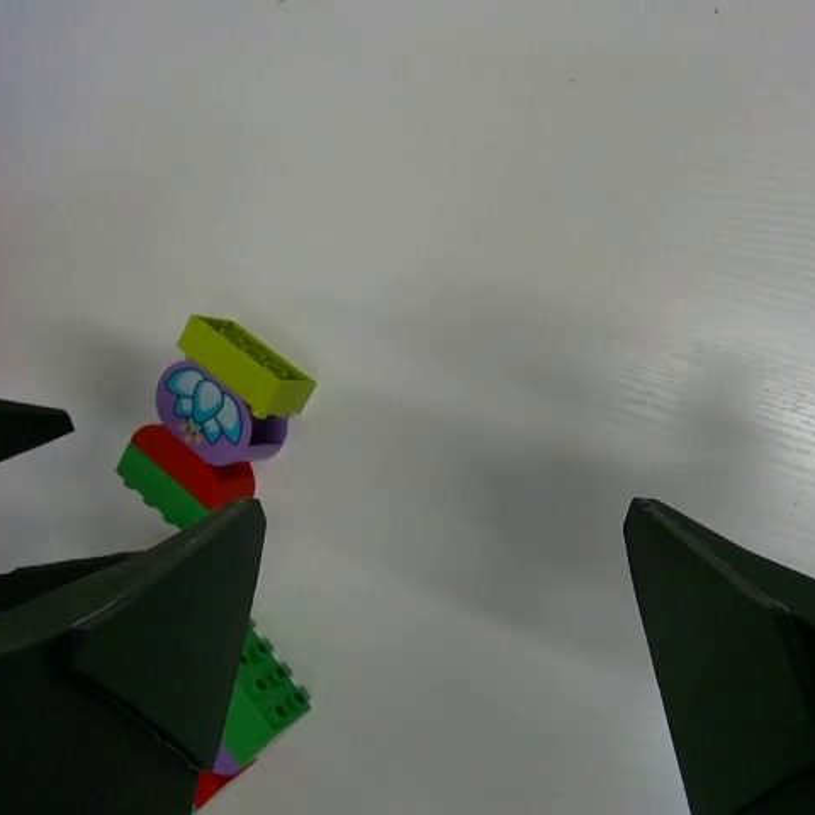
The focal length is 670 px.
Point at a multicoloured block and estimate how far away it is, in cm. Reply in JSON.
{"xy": [199, 408], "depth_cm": 32.9}
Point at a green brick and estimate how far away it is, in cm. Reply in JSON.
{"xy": [143, 476], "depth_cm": 34.4}
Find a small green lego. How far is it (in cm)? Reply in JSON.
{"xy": [270, 703], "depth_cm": 32.7}
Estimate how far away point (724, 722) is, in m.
0.098
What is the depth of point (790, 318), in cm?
26.3
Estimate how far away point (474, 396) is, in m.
0.310
